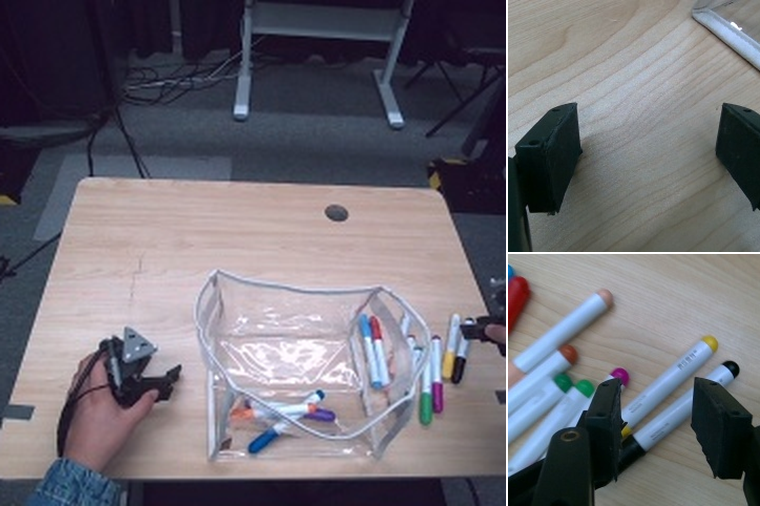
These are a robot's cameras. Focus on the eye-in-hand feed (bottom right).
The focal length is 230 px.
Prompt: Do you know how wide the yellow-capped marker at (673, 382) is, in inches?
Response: Best guess: 0.6 in.

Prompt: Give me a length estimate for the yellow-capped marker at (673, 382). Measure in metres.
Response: I'd guess 0.091 m.

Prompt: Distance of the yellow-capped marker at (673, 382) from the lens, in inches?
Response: 6.6 in.

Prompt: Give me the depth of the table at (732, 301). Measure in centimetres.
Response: Somewhere near 18.4 cm.

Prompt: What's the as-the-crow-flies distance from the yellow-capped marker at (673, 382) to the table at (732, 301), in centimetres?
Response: Close to 8.4 cm.

